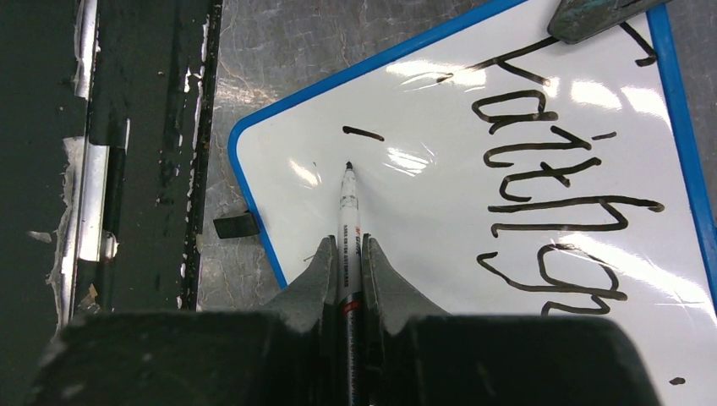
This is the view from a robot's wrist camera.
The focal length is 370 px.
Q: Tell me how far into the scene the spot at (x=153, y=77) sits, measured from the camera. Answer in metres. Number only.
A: 0.224
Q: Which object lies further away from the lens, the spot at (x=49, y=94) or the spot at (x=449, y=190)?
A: spot at (x=49, y=94)
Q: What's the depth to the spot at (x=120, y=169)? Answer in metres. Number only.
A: 0.222
